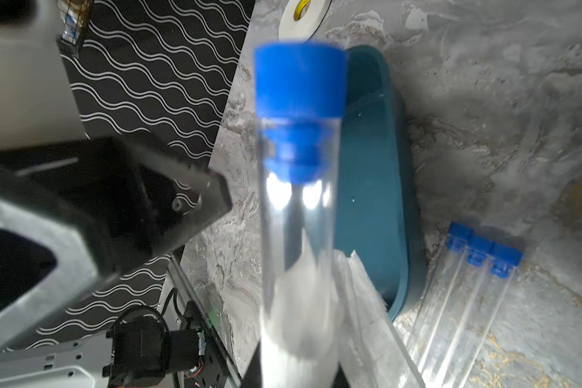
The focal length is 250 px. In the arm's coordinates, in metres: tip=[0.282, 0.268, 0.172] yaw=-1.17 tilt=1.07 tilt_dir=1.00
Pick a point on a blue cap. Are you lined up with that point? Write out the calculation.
Blue cap: pixel (507, 256)
Where the gripper would land if lowered straight down: (446, 325)
Gap right in the picture ~ 0.050 m
Gap up in the picture ~ 0.044 m
Picture right, in the arm's axes = (cos(yaw), sin(yaw)) = (cos(-1.17), sin(-1.17)) = (0.390, -0.921)
Picture up, in the arm's axes = (-sin(yaw), cos(yaw)) = (0.921, 0.390)
Move = gap right * picture right + gap up * picture up = 0.050 * (0.390, -0.921) + 0.044 * (0.921, 0.390) = (0.060, -0.029) m
Goal = tip + move = (0.282, 0.268) + (0.060, -0.029) = (0.342, 0.239) m
Distance to move = sqrt(0.060**2 + (-0.029)**2) = 0.067 m
Lined up (within 0.02 m)? 0.067 >= 0.02, so no
